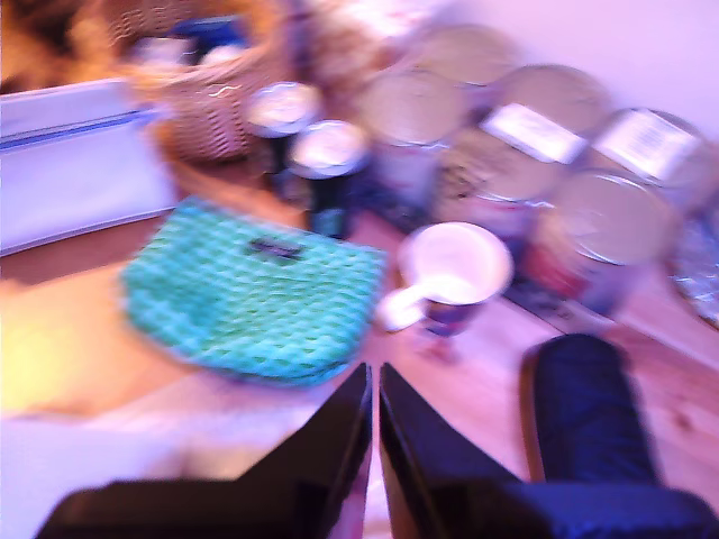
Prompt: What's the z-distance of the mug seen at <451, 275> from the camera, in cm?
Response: 42.6

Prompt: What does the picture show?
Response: A blurry view past dark gripper fingers of a wooden surface holding a pouch, a white cup, several lidded containers, a basket and a dark case.

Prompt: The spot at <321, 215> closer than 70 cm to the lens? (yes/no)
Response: yes

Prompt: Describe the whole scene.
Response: A cluttered wooden surface is seen past two dark gripper fingers, and the image is blurred. A turquoise pouch and a white cup sit near the middle, with a dark elongated case on the right. Behind them are a woven basket, two dark jars with light lids and a group of round containers.

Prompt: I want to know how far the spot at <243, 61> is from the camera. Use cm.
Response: 48.4

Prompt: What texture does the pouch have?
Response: It has a bumpy, quilted-looking texture.

